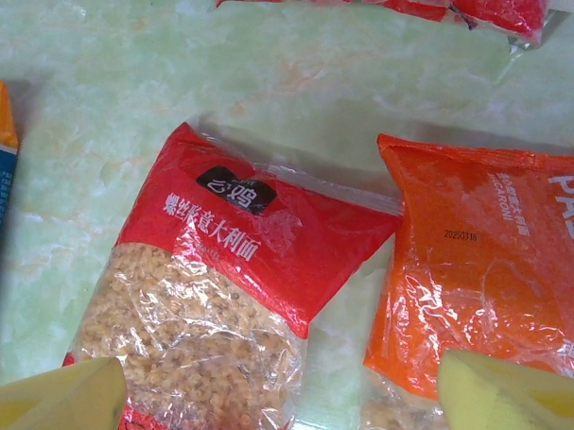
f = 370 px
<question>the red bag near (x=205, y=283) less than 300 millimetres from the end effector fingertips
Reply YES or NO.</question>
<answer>YES</answer>
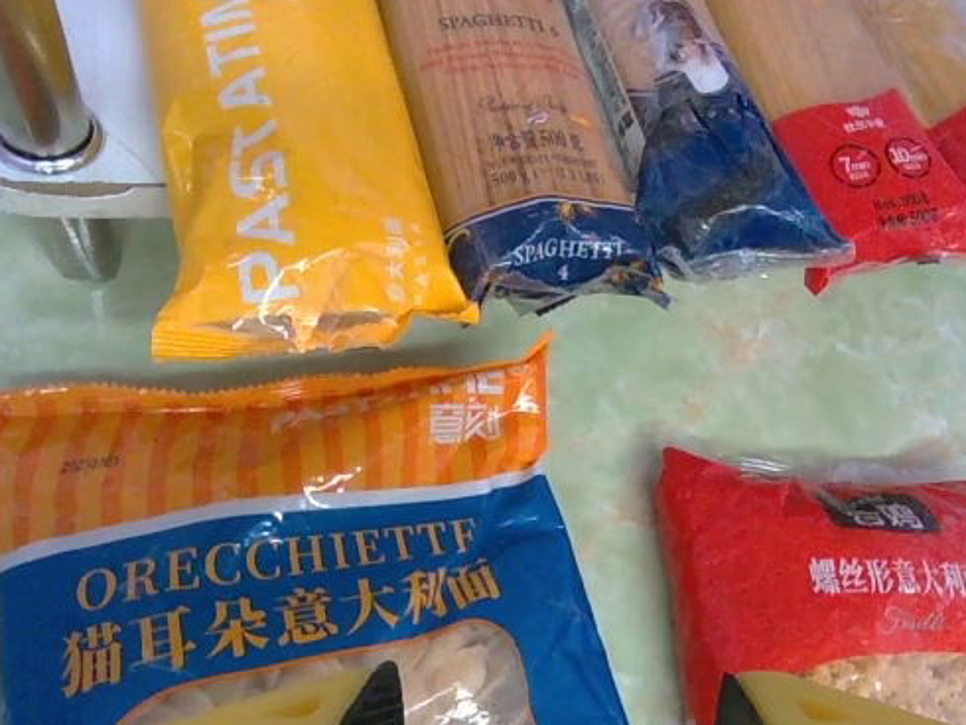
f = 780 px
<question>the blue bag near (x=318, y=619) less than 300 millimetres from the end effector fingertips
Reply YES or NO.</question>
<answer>YES</answer>
